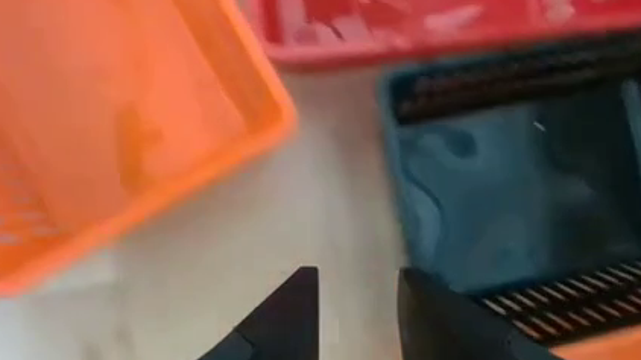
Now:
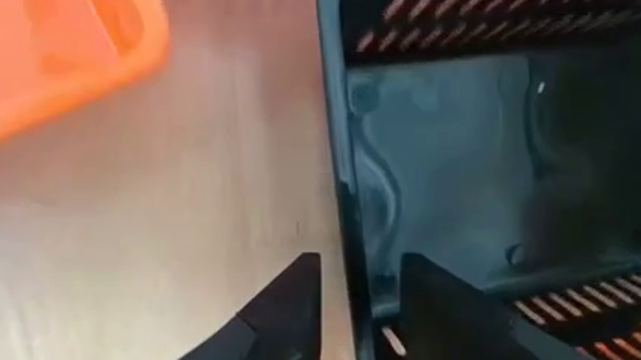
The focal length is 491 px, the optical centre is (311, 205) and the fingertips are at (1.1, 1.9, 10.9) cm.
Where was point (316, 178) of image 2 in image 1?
[385, 205]
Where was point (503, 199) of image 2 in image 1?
[523, 213]
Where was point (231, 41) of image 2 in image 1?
[327, 118]
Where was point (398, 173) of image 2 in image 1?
[442, 199]
